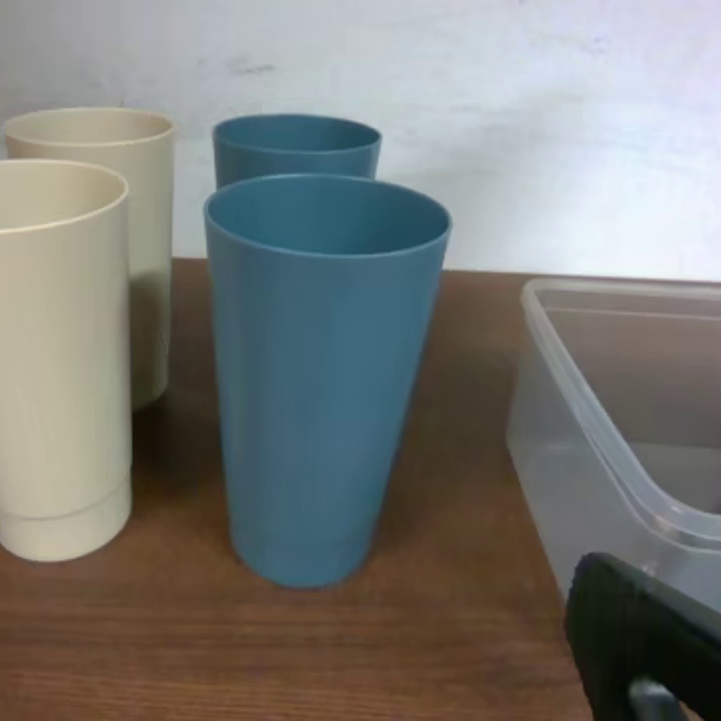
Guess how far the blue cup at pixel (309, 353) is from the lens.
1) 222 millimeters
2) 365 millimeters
1
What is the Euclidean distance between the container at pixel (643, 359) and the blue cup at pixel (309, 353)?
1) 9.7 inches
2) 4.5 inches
1
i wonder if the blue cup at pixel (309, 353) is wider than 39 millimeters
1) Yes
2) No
1
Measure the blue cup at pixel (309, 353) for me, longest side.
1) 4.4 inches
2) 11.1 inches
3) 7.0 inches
3
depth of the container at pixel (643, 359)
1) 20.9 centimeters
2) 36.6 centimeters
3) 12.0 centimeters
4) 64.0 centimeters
2
